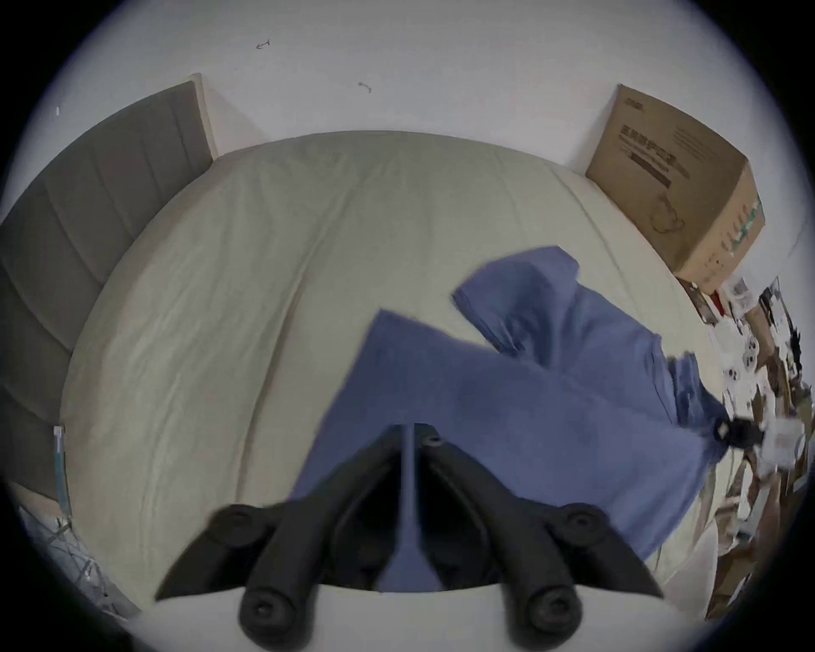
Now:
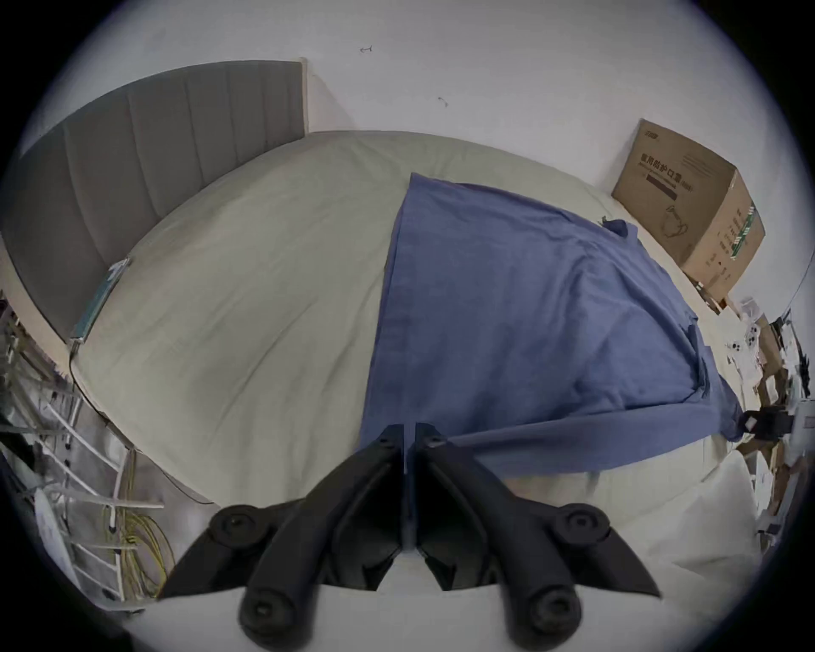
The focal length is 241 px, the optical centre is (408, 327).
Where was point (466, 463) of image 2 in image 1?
on the gripper
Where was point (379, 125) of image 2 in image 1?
[291, 130]
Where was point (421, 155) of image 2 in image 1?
[319, 184]
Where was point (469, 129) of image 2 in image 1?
[401, 116]
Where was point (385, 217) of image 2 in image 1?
[228, 410]
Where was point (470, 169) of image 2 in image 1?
[386, 199]
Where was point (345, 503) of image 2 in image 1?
on the gripper
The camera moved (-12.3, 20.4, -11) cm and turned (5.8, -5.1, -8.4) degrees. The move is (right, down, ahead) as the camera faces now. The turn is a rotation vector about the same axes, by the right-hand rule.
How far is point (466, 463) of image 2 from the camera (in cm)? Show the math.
Same point in image 1: it moves with the camera, so can't triangulate
Estimated depth ~ 7.3 cm
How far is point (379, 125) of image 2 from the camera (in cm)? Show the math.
Same point in image 1: (291, 130)
Lens distortion: too large to triangulate
Estimated depth ~ 78.7 cm
